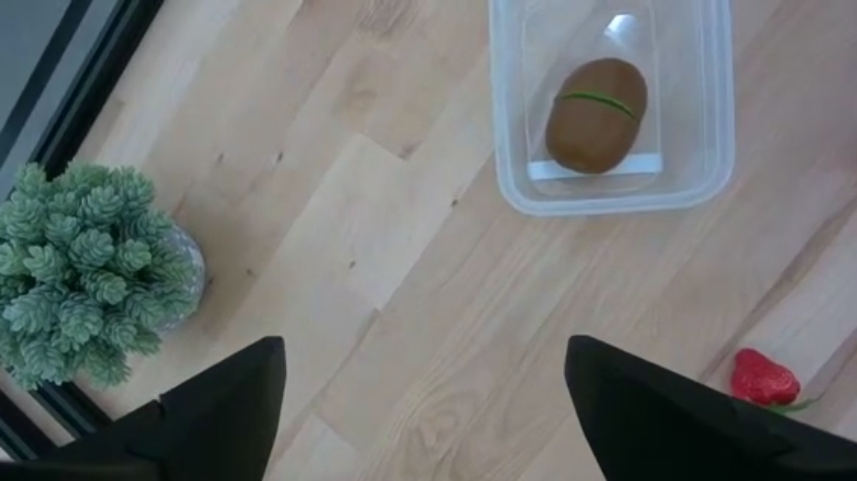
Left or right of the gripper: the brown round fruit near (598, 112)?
right
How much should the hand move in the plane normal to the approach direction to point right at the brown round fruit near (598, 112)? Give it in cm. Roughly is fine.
right 11 centimetres, up 5 centimetres
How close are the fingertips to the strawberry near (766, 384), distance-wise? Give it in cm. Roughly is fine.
26 centimetres
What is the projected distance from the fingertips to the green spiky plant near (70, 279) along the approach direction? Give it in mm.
164 millimetres
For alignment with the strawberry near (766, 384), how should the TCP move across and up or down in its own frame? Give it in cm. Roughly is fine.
right 20 centimetres, down 9 centimetres
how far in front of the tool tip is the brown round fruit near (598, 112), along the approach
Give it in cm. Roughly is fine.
19 centimetres
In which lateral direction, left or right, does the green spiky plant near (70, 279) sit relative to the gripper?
left
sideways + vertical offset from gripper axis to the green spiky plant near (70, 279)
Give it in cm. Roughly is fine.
left 19 centimetres, down 4 centimetres
